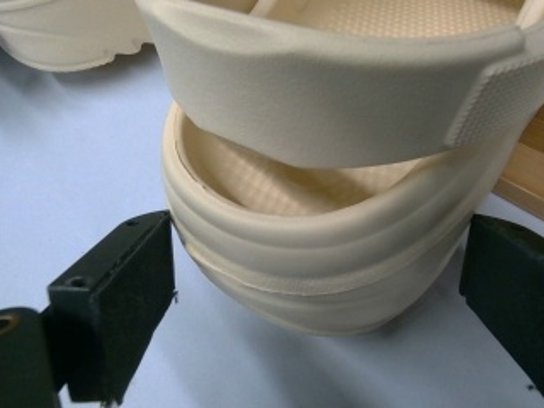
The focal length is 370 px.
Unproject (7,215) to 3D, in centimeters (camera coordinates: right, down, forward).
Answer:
(-12.5, 0.5, 17.8)

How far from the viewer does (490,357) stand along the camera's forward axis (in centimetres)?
11.1

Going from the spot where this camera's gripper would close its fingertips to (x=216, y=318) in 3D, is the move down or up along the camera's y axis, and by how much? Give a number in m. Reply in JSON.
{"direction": "down", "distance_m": 0.035}

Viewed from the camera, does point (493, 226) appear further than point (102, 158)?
No

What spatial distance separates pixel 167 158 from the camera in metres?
0.086

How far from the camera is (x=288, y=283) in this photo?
78 mm

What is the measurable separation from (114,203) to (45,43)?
9.5 cm

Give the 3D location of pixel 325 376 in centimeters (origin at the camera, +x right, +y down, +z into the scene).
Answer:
(1.7, 5.5, 11.7)

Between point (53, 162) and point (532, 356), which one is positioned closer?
point (532, 356)

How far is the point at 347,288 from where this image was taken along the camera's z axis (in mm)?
77

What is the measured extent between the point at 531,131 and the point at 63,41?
0.224 meters

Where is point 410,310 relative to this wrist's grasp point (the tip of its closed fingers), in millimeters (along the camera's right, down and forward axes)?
(35, 29, 11)

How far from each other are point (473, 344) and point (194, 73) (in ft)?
0.373

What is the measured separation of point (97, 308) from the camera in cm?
6.2

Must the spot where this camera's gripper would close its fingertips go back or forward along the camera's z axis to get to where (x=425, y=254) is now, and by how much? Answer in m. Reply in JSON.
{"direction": "back", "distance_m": 0.032}

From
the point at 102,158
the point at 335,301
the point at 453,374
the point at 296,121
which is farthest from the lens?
the point at 102,158

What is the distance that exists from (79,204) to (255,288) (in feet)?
0.415

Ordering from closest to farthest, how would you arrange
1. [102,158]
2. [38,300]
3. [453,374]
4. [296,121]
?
[296,121]
[453,374]
[38,300]
[102,158]

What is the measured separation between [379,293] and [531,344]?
0.099ft

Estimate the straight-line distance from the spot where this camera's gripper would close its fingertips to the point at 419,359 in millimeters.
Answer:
55

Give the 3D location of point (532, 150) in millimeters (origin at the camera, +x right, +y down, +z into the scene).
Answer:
(99, -20, 136)

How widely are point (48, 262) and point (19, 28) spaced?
11.7cm

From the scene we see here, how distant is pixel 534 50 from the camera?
53mm

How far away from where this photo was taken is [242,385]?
120 millimetres

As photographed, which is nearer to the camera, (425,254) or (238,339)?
(425,254)

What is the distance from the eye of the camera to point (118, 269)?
0.068m

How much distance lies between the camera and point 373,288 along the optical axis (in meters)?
0.079
